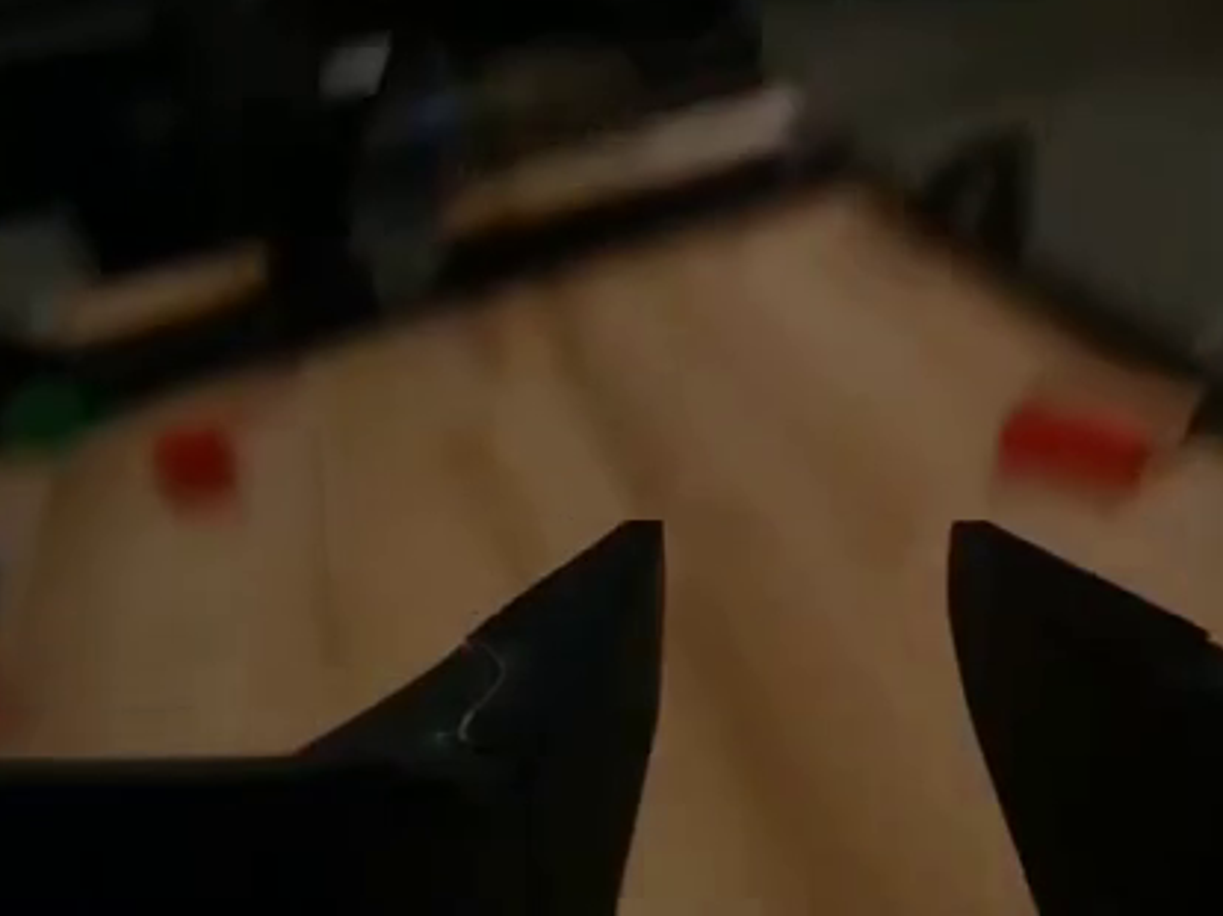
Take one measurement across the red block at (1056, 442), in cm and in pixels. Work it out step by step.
True size: about 6.3 cm
Edges: (1003, 434), (1149, 458)
Size in the image = sqrt((1149 - 1003)^2 + (458 - 434)^2) = 148 px
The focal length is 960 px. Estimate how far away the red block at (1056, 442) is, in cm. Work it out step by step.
Distance = focal length * true size / size in the image = 960 * 6.3 / 148 = 40.9 cm
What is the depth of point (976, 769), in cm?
32.4
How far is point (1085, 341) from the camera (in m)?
0.512
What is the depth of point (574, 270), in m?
0.655
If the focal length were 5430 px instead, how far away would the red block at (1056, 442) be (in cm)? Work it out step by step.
Distance = focal length * true size / size in the image = 5430 * 6.3 / 148 = 231.1 cm
